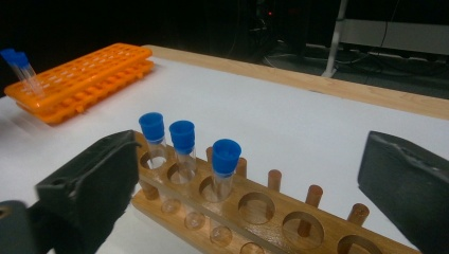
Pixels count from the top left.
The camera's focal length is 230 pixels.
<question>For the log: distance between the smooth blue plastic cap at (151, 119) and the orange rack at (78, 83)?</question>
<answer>~12.2 inches</answer>
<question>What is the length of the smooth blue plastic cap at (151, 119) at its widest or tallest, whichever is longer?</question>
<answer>~0.8 inches</answer>
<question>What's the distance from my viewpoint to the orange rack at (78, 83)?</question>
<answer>~15.4 inches</answer>
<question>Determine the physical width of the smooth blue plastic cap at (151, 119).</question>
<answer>~0.6 inches</answer>
